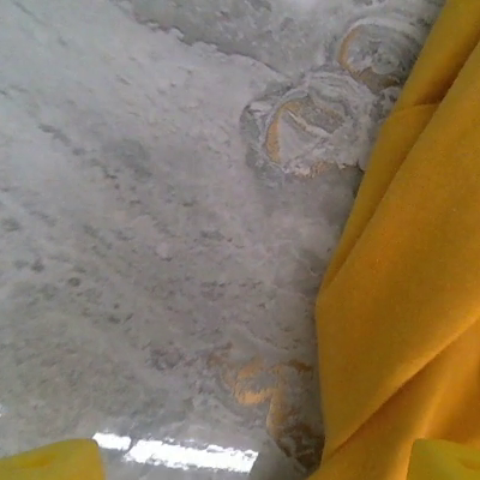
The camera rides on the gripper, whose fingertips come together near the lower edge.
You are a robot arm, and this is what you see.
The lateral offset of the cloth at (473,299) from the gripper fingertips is 4.3 cm right.
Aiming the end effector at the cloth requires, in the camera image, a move up.
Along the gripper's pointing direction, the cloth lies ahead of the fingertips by 1.5 cm.
